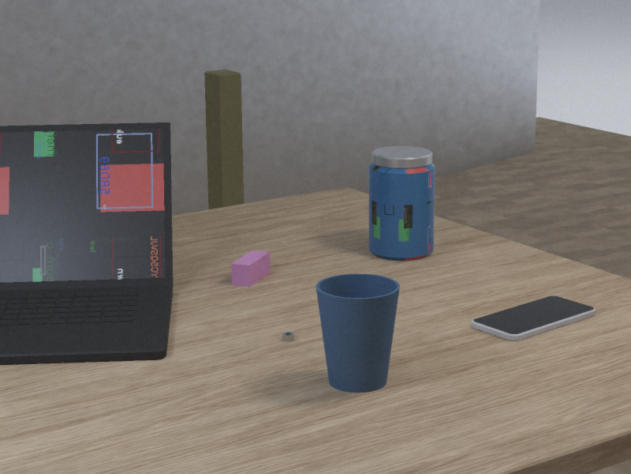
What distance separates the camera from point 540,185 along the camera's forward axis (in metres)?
6.25

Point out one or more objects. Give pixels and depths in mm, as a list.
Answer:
- block [250,268]: 1675 mm
- phone [533,317]: 1529 mm

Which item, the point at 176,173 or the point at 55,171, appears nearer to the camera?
the point at 55,171

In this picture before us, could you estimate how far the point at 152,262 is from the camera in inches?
65.06

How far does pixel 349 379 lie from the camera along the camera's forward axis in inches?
52.52

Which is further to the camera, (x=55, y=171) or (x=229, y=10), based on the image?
(x=229, y=10)

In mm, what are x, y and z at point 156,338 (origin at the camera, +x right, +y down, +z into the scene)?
(-173, 111, 1462)

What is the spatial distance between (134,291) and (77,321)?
11.8 centimetres

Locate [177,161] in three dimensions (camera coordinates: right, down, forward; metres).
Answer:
(-0.539, -0.293, 5.214)

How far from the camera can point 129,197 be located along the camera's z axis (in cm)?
167.1

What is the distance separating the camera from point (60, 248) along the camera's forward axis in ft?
5.41

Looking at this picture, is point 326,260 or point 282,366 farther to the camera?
point 326,260

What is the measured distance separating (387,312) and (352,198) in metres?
0.81

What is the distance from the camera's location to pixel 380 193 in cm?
176.4

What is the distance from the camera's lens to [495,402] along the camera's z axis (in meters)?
1.31

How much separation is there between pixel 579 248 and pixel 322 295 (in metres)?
4.03

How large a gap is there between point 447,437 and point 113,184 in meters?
0.63

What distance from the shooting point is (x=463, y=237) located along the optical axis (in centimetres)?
189.3
